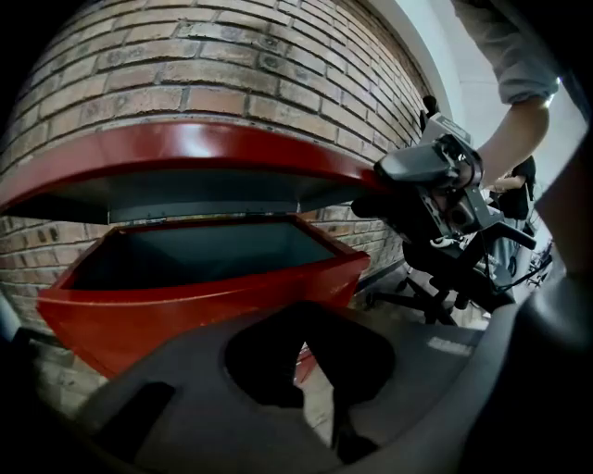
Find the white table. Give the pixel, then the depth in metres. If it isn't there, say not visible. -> not visible
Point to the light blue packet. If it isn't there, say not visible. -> not visible
At which pixel can you see the red fire extinguisher box, and how far away, in metres? If it isn't there, say not visible. -> column 205, row 297, 0.066 metres
